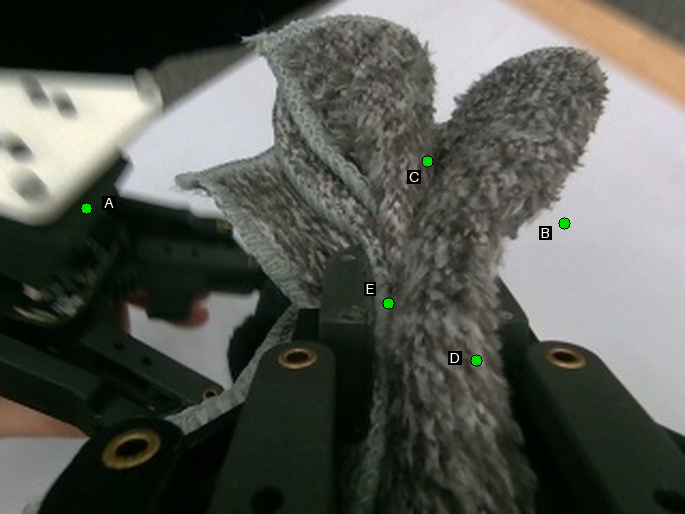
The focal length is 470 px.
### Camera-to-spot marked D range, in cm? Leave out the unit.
7.1

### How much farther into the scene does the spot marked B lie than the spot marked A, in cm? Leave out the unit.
14.3

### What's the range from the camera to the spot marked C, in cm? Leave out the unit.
10.2

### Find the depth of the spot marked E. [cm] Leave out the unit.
8.8

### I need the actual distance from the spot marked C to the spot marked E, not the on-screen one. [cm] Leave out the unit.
3.5

